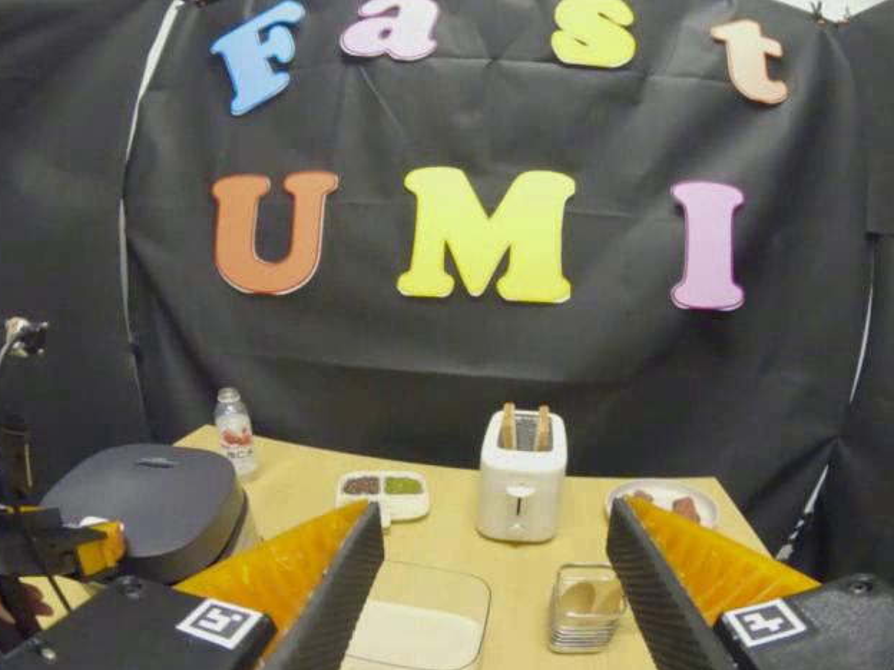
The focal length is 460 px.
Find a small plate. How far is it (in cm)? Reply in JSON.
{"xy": [658, 487], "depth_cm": 76.5}
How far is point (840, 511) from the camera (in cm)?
82.3
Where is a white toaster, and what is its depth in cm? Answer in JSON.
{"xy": [517, 473], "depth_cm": 60.5}
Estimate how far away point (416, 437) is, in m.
0.977
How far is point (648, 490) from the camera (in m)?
0.760
